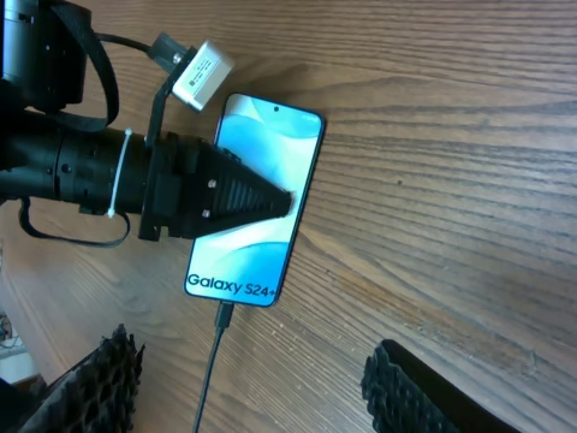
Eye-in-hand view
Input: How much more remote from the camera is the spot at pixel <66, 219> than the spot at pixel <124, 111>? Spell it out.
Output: one hundred one millimetres
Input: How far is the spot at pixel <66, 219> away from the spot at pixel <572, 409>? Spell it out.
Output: six hundred fifteen millimetres
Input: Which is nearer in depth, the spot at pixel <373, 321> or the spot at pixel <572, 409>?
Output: the spot at pixel <572, 409>
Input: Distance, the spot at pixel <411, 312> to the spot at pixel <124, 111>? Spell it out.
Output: four hundred seven millimetres
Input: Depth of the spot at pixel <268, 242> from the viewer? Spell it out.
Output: three hundred two millimetres
